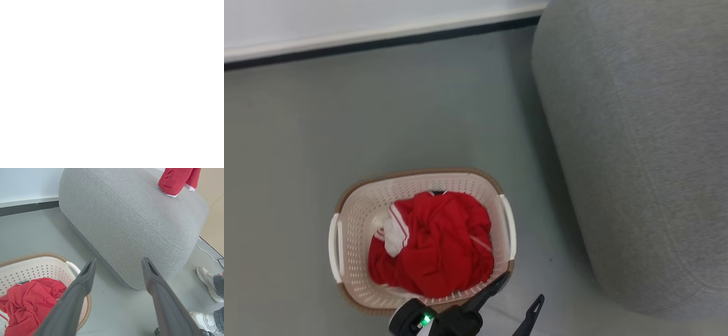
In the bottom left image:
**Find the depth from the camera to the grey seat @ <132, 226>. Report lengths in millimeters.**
roughly 326mm

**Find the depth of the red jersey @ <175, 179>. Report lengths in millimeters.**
roughly 363mm

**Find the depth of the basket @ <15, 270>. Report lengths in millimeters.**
roughly 303mm

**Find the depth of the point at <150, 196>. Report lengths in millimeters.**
roughly 359mm

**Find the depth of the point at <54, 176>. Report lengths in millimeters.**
roughly 537mm

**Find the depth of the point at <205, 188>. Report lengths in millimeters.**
roughly 1198mm

